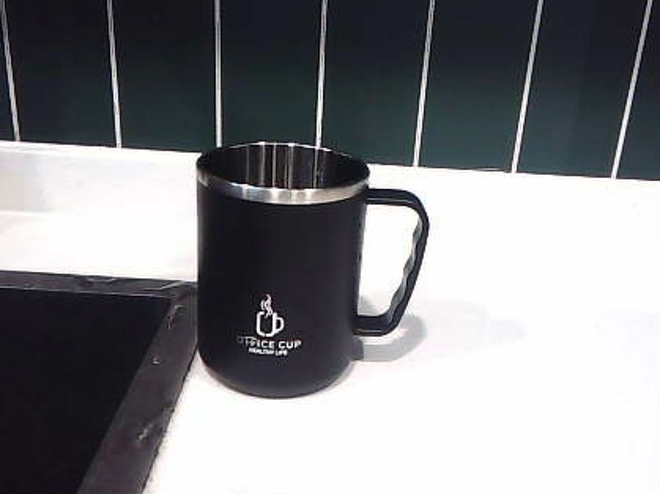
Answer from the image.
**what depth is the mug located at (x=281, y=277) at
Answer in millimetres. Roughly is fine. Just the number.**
327

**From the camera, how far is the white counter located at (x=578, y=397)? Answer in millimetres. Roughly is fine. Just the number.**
373

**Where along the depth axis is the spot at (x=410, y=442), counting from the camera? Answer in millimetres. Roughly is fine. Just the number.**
329

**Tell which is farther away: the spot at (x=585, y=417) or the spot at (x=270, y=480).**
spot at (x=585, y=417)

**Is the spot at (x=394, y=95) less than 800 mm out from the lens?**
yes

